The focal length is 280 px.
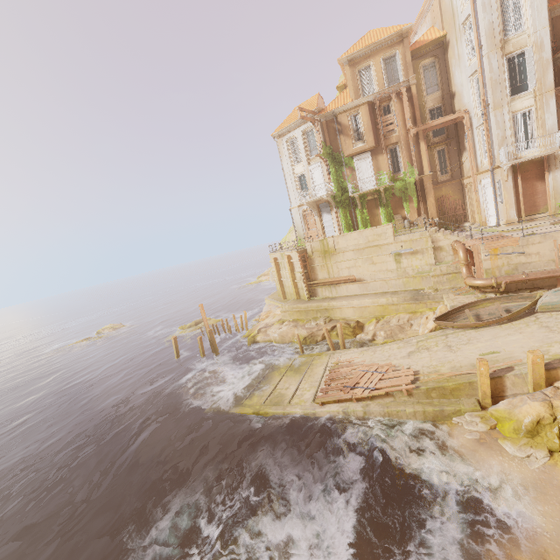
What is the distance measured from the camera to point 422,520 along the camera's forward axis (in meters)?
9.34

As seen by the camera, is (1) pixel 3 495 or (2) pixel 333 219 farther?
(2) pixel 333 219

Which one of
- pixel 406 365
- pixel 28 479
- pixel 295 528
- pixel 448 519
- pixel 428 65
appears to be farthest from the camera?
pixel 428 65

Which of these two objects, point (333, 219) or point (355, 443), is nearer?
point (355, 443)

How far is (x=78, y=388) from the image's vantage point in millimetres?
29984

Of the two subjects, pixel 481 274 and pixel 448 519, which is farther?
pixel 481 274

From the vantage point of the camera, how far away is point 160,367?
3028cm

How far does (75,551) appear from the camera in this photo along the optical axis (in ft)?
38.0

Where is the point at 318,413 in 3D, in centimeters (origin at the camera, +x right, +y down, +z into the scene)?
(207, 711, 1491)

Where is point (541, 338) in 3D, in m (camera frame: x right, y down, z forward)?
(12.40, 2.76, 13.29)

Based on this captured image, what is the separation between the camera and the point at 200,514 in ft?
38.2

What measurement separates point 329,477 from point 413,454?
12.2 ft

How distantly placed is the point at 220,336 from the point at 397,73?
105ft

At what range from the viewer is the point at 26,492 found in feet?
52.1

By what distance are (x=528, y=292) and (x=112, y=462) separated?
26844 millimetres

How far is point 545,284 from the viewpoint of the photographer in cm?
1673

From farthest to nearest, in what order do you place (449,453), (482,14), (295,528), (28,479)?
(482,14) > (28,479) > (449,453) > (295,528)

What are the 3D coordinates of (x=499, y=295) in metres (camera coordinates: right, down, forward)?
(13.64, 0.95, 17.42)

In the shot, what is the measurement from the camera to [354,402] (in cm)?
1466

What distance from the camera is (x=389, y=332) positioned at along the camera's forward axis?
21.0 meters

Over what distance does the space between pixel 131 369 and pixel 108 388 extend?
4.07m

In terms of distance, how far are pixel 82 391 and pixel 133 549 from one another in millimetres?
23062

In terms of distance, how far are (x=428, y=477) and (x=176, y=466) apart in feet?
40.3
